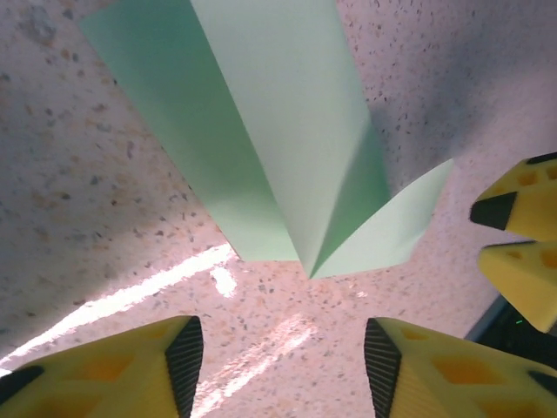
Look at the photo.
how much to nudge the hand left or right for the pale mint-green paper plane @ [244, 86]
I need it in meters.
left 0.015 meters

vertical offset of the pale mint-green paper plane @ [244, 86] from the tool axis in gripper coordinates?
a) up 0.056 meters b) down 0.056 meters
a

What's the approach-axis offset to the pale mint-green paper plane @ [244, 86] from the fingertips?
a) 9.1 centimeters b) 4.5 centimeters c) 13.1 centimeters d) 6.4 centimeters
d

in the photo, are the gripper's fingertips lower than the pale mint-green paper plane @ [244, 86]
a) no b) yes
b

